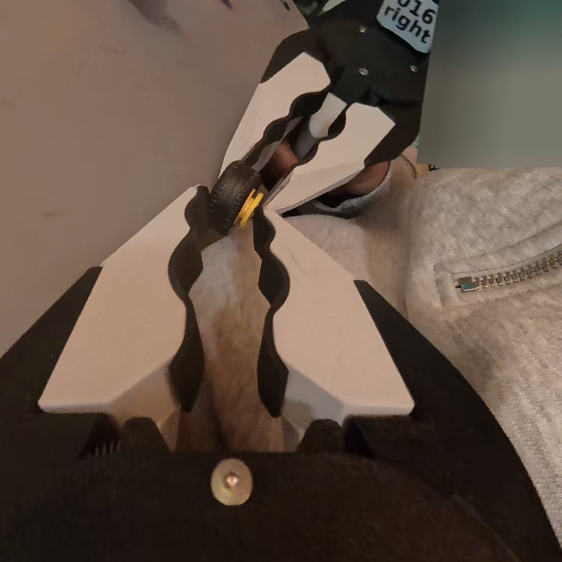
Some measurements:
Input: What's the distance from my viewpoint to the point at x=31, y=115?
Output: The distance from the camera to the point at x=31, y=115 is 0.114 m.
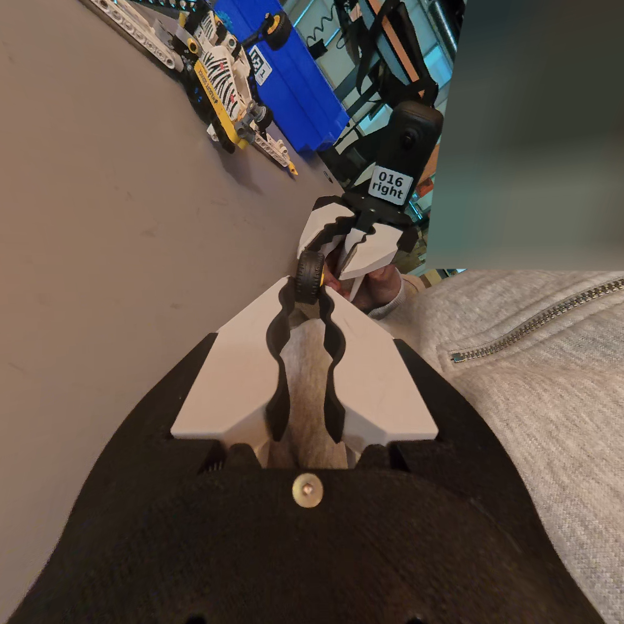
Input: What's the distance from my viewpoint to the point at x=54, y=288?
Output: The distance from the camera to the point at x=54, y=288 is 0.094 m.
